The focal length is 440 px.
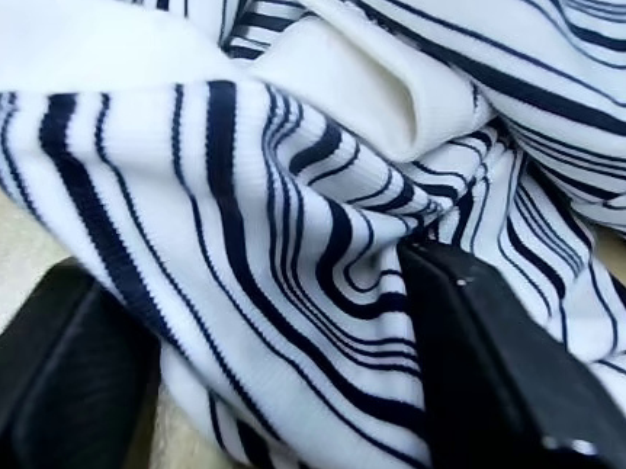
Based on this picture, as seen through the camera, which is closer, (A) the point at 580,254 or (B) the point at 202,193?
(B) the point at 202,193

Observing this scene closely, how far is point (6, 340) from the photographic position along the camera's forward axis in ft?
0.183

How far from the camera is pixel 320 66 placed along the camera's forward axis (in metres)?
0.087

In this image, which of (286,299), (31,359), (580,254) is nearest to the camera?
(31,359)

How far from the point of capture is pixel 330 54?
88 mm

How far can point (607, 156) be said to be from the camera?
9.9 cm

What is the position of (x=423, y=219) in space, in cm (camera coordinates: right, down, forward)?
(2.2, -0.3, 9.1)

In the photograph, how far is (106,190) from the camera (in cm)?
6.0

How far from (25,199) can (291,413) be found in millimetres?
51

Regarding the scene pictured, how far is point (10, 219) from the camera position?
0.296 feet

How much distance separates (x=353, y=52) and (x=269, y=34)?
19mm

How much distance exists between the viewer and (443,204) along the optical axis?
9.4 centimetres

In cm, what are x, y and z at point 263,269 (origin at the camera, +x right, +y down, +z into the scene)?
(-0.8, 0.6, 7.2)

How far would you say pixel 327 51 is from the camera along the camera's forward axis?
88 millimetres

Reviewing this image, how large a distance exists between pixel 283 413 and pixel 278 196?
35 mm

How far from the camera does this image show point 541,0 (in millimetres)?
85

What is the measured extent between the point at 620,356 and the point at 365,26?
0.313 feet

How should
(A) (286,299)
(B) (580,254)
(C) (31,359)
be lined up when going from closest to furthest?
(C) (31,359) → (A) (286,299) → (B) (580,254)

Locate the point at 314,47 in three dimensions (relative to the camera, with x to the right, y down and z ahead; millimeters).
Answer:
(0, -38, 88)

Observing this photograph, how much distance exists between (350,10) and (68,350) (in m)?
0.079

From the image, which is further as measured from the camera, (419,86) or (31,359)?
(419,86)

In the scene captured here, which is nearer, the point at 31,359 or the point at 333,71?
the point at 31,359

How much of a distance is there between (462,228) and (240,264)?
5.4 cm
